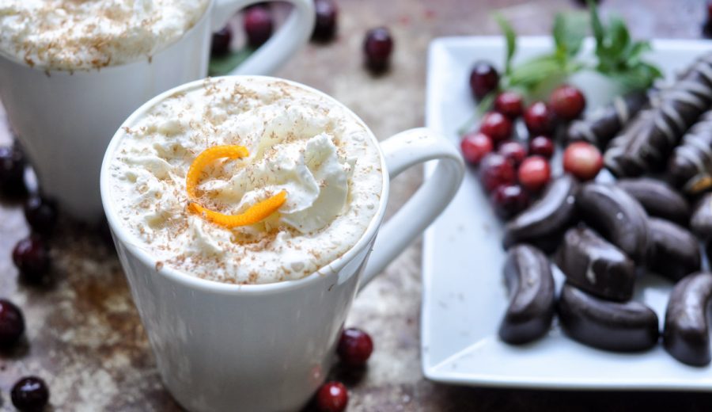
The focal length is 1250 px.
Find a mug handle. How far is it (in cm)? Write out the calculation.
Position in the image: (422, 199)
Edge pixels: (359, 289), (438, 135)
Apparent size = sqrt((438 - 359)^2 + (289 - 135)^2) = 173 px
True size ≈ 5.8 cm
Depth = focal length * true size / apparent size = 1250 * 5.8 / 173 = 41.9 cm
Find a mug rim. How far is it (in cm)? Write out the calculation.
Position in the image: (216, 284)
Edge pixels: (102, 192), (380, 220)
Apparent size = sqrt((380 - 102)^2 + (220 - 192)^2) = 279 px
True size ≈ 7.9 cm
Depth = focal length * true size / apparent size = 1250 * 7.9 / 279 = 35.4 cm
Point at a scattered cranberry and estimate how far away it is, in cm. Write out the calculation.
Position in the image: (32, 258)
Edge pixels: (28, 238), (36, 282)
Apparent size = sqrt((36 - 28)^2 + (282 - 238)^2) = 45 px
True size ≈ 1.6 cm
Depth = focal length * true size / apparent size = 1250 * 1.6 / 45 = 44.4 cm
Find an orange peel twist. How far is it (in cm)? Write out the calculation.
Position in the image: (217, 216)
Edge pixels: (192, 162), (263, 219)
Apparent size = sqrt((263 - 192)^2 + (219 - 162)^2) = 91 px
True size ≈ 2.6 cm
Depth = focal length * true size / apparent size = 1250 * 2.6 / 91 = 35.7 cm
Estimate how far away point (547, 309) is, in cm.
43.8
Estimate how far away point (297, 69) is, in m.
0.547
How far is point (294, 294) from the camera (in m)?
0.356
